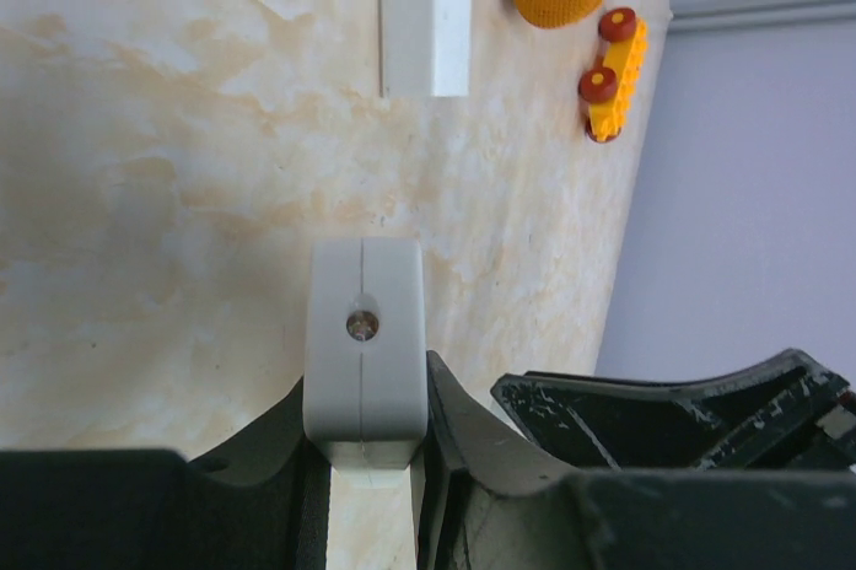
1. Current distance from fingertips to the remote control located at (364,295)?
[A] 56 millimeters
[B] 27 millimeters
A
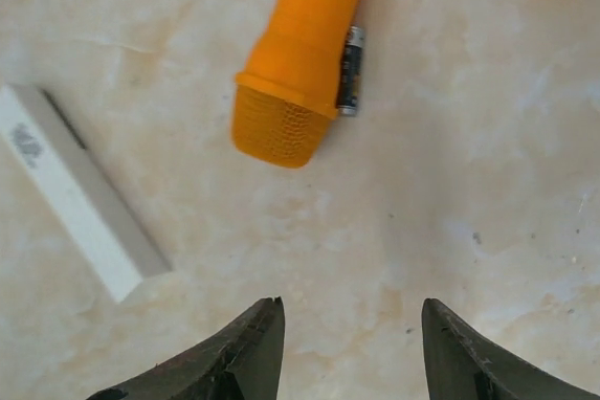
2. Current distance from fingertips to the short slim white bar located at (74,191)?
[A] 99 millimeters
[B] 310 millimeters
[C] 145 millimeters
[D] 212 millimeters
D
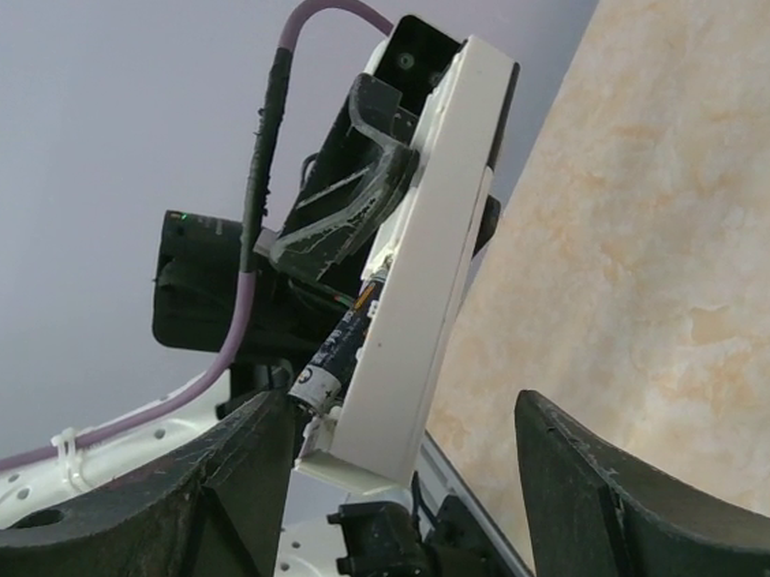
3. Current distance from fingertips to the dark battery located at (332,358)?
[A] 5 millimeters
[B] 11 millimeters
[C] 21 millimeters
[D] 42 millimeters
C
